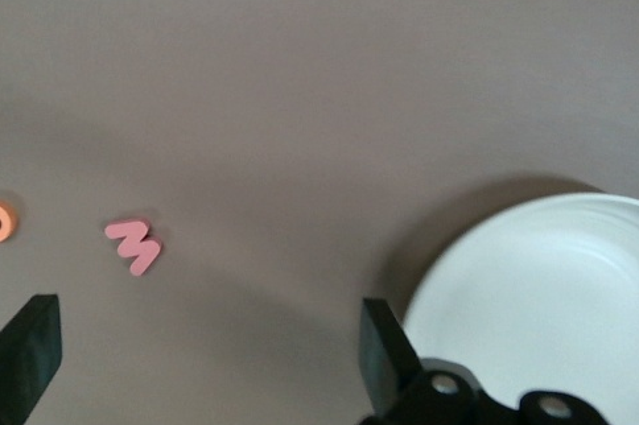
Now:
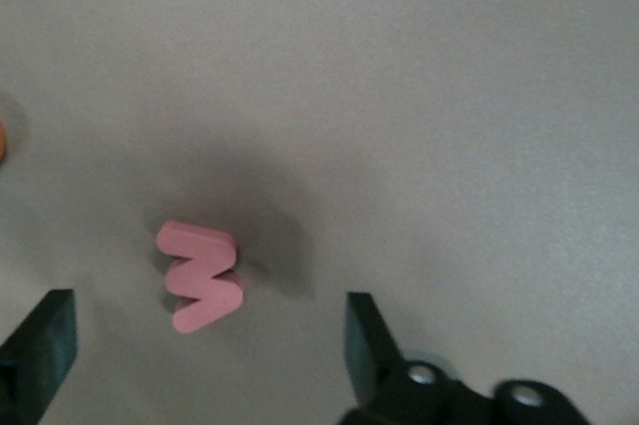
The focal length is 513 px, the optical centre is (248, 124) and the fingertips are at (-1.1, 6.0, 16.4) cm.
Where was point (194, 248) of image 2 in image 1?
[125, 231]
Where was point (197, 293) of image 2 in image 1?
[135, 252]
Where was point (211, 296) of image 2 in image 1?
[143, 252]
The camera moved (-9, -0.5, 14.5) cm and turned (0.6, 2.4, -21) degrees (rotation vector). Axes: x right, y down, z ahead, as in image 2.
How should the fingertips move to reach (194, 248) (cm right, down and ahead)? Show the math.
Same point in image 1: (125, 231)
Lens distortion: small
Corrected for the turn = (125, 231) rotated by (-0.6, -2.4, 21) degrees = (71, 182)
Parallax in x = 71 − 194 = -123 px
Pixels from centre = 71 − 248 = -177 px
Depth = (focal length × move right − pixels from centre × move ahead) ÷ parallax = (513 × (-9) − (-177) × 14.5) ÷ (-123) = (-4617 − (-2566.5)) ÷ (-123) = -2050.5 ÷ (-123) = 16.7 cm
Right of the camera = (x − centre x) × depth ÷ focal length = (194 − 248) × 16.7 ÷ 513 = -1.8 cm
Down from the camera = (y − centre y) × depth ÷ focal length = (248 − 124) × 16.7 ÷ 513 = 4.0 cm
From the fingertips = (right, down, depth) − fingertips = (-1.8, 4.0, 16.7) − (-1.1, 6.0, 16.4) = (-0.7, -2.0, 0.3) cm
Between the fingers? no
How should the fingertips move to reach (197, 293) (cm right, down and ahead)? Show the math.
Same point in image 1: (135, 252)
Lens distortion: small
Corrected for the turn = (135, 252) rotated by (-0.6, -2.4, 21) degrees = (72, 205)
Parallax in x = 72 − 197 = -125 px
Pixels from centre = 72 − 248 = -176 px
Depth = (focal length × move right − pixels from centre × move ahead) ÷ parallax = (513 × (-9) − (-176) × 14.5) ÷ (-125) = (-4617 − (-2552)) ÷ (-125) = -2065 ÷ (-125) = 16.5 cm
Right of the camera = (x − centre x) × depth ÷ focal length = (197 − 248) × 16.5 ÷ 513 = -1.6 cm
Down from the camera = (y − centre y) × depth ÷ focal length = (293 − 124) × 16.5 ÷ 513 = 5.4 cm
From the fingertips = (right, down, depth) − fingertips = (-1.6, 5.4, 16.5) − (-1.1, 6.0, 16.4) = (-0.5, -0.6, 0.1) cm
Between the fingers? yes
